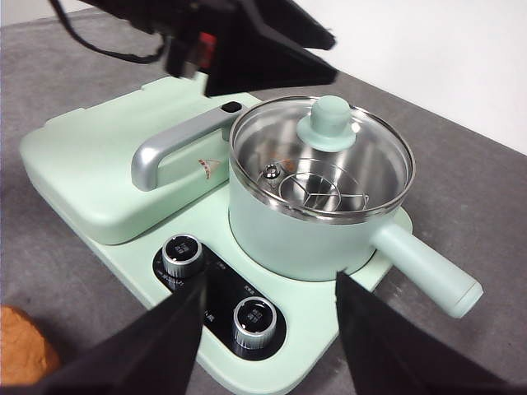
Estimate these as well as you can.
Operator: What's the z-distance of the knob at (255,313) from the camera? In m, please.
Robot: 0.278 meters.
Operator: how much left or right till im lined up with the knob at (255,313)
In m, please.
Robot: 0.012 meters left.
Operator: From the wrist camera's point of view, how high or low is the knob at (255,313) relative to the gripper's aim? In m, please.
Robot: 0.110 meters down.
